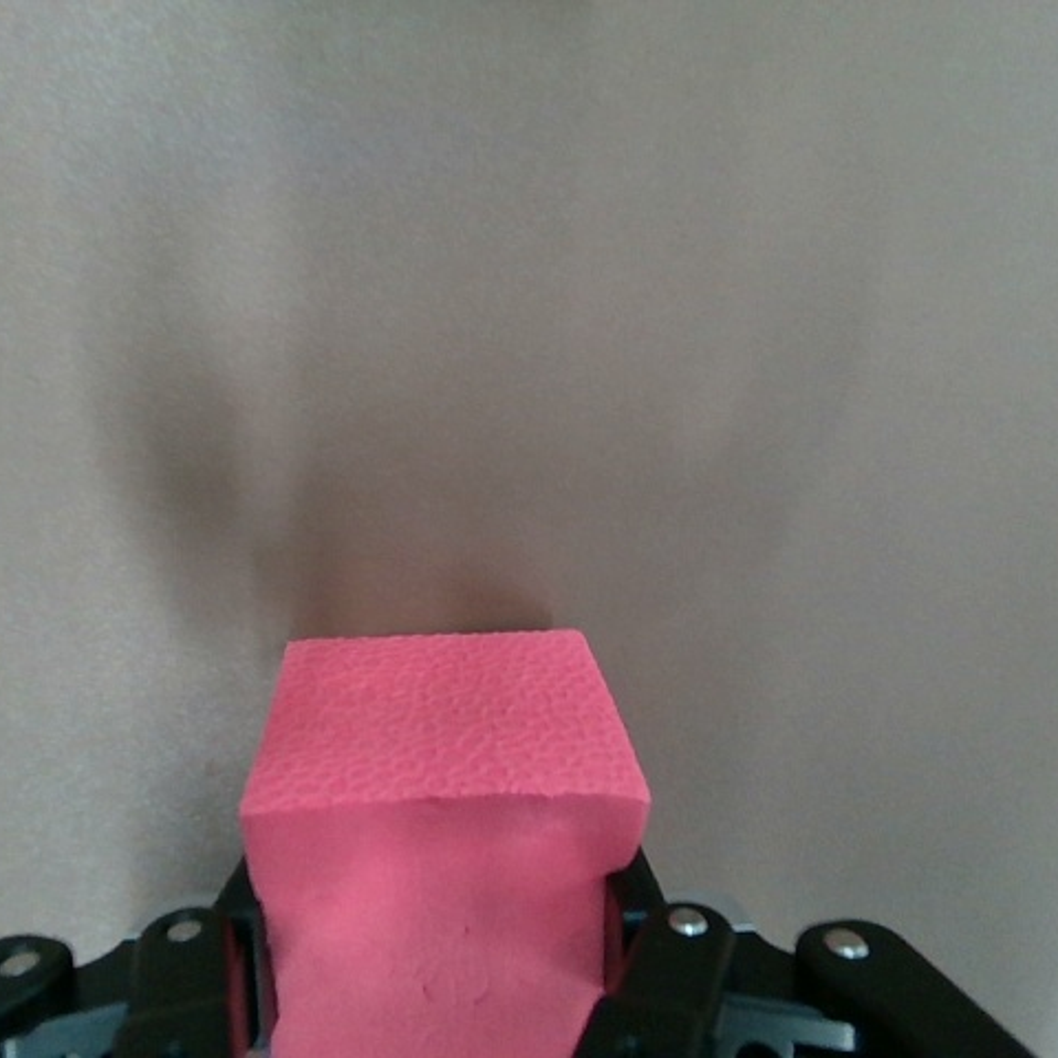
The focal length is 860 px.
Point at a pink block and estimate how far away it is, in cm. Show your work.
Location: (444, 803)
Endpoints: (245, 844), (638, 844)
Apparent span = 638 - 245 = 393 px
Physical span: about 5.5 cm
Depth = focal length * physical span / apparent span = 860 * 5.5 / 393 = 12.0 cm
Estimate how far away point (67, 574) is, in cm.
15.9
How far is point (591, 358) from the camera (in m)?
0.16
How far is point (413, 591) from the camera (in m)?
0.17
